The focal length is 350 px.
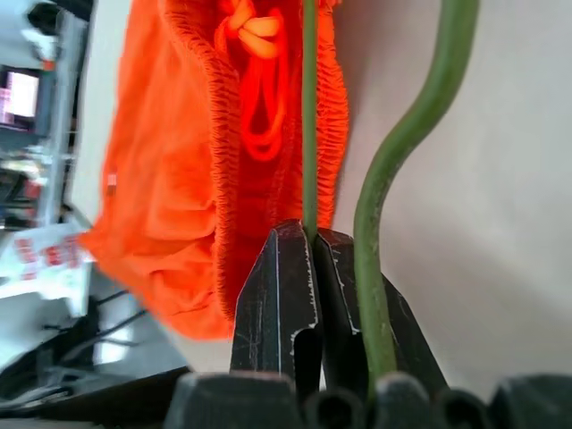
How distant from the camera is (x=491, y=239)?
10.8 cm

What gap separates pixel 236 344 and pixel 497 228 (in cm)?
8.9

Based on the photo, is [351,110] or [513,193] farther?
[351,110]

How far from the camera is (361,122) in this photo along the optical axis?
5.62 inches

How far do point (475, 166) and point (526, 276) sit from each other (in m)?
0.037

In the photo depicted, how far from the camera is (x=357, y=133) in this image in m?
0.144

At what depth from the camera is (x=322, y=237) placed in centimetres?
7.7

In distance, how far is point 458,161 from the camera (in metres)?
0.118

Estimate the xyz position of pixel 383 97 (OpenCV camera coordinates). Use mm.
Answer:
(40, -46, 137)

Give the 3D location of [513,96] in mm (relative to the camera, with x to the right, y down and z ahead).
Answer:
(71, -36, 107)

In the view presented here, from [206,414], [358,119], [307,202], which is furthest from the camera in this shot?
[358,119]

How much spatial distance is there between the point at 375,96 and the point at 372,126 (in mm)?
12

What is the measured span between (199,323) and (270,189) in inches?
3.44

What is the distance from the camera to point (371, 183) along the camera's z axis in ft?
0.192

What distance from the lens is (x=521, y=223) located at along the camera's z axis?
0.102 m

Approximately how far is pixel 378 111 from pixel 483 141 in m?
0.042

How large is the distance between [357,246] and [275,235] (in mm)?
21

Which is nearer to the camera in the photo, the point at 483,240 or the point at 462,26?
the point at 462,26

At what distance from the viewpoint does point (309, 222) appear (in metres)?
0.085

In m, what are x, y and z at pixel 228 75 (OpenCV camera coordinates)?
(-0.019, -0.049, 0.123)

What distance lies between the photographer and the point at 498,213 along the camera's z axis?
0.351 feet

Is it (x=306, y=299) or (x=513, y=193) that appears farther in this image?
(x=513, y=193)

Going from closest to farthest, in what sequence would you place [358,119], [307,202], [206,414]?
[206,414], [307,202], [358,119]
